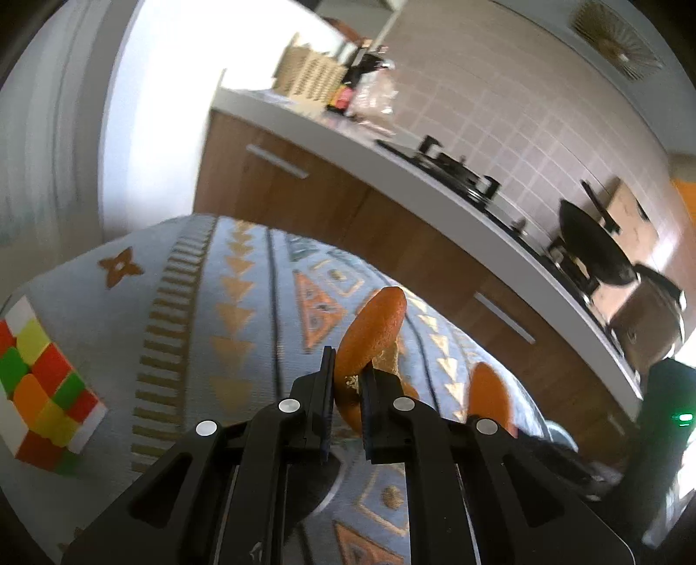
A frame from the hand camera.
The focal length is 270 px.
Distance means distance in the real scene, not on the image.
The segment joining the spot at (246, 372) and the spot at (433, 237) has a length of 323 mm.
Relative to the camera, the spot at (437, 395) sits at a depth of 209 mm.
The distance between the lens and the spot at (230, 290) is 184 mm.
